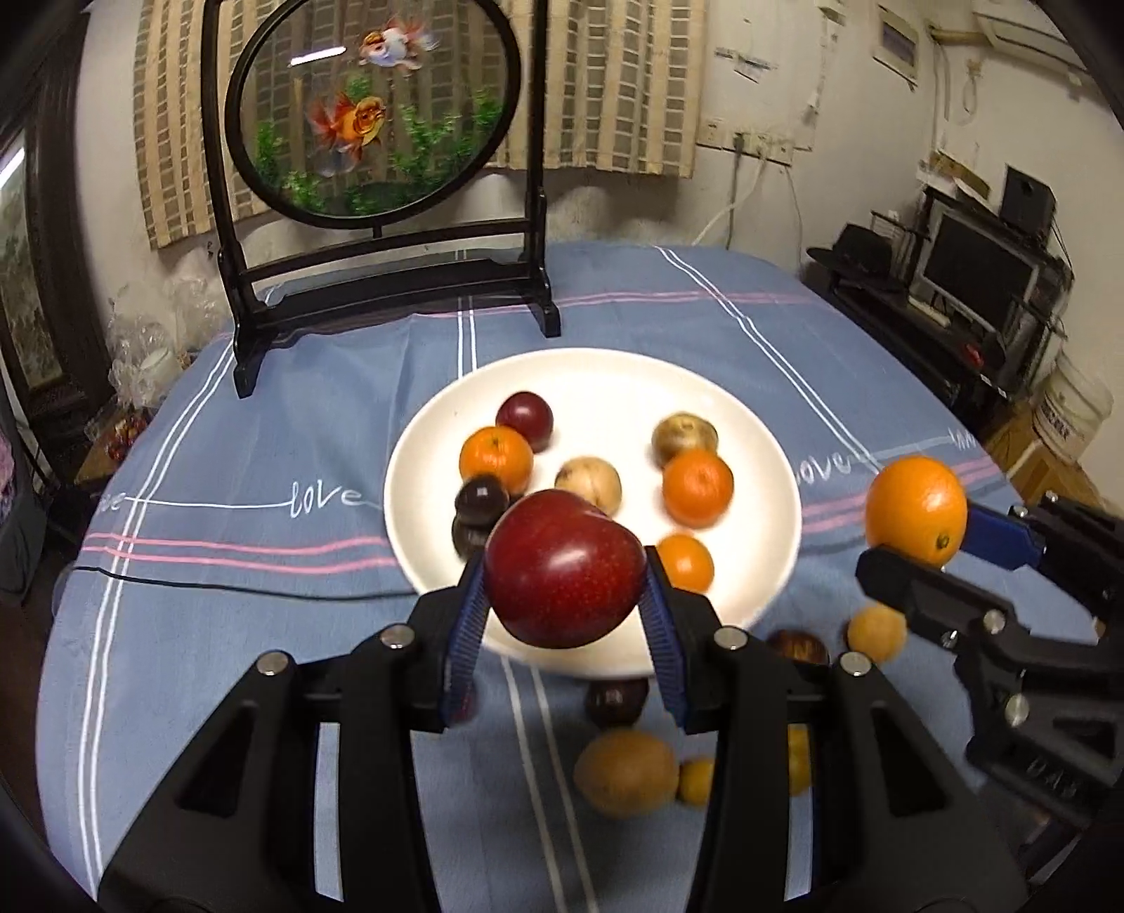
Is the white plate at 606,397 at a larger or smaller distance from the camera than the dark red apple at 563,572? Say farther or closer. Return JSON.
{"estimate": "farther"}
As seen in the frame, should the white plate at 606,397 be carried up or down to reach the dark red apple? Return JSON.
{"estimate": "down"}
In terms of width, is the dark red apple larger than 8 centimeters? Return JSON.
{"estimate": false}
